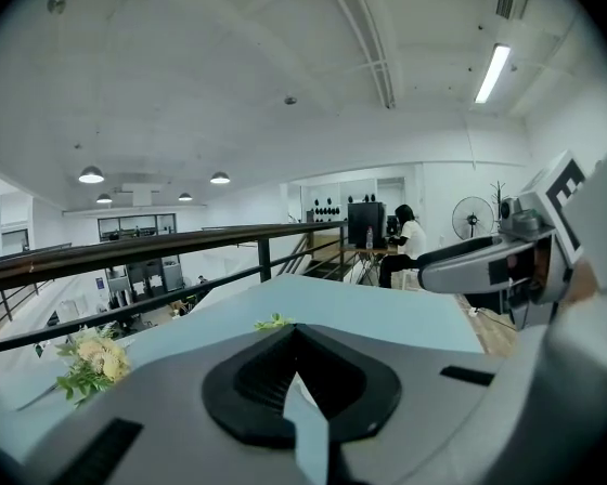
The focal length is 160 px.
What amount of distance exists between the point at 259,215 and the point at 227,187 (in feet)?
5.047

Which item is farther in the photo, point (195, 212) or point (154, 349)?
point (195, 212)

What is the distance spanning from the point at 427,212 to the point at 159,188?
7582 mm

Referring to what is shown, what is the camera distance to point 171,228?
16.664 feet

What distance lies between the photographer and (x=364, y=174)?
452.3 cm

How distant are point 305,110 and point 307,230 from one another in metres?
3.281

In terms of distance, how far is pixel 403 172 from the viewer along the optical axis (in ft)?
12.939

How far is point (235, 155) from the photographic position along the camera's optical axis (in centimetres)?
450.2

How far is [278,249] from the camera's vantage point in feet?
10.431

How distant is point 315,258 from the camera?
4289 millimetres

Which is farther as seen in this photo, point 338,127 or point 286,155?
point 286,155

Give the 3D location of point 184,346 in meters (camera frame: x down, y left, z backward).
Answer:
(0.253, 0.279, -0.294)

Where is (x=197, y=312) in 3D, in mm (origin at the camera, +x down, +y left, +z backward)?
(236, 350, -459)

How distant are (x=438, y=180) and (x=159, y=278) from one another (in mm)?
9079

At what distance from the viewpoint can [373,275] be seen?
109.31 inches

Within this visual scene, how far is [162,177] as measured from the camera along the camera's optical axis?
13.916ft

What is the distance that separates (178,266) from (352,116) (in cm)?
790.4

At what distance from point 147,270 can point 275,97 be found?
6918mm

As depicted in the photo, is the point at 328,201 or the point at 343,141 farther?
the point at 328,201

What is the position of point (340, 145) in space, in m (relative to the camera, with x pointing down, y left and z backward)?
(-2.086, -0.827, -3.192)

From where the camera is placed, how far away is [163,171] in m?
4.113

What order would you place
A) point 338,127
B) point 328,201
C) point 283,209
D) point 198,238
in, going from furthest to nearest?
1. point 328,201
2. point 283,209
3. point 338,127
4. point 198,238

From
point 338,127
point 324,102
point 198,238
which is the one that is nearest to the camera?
point 198,238
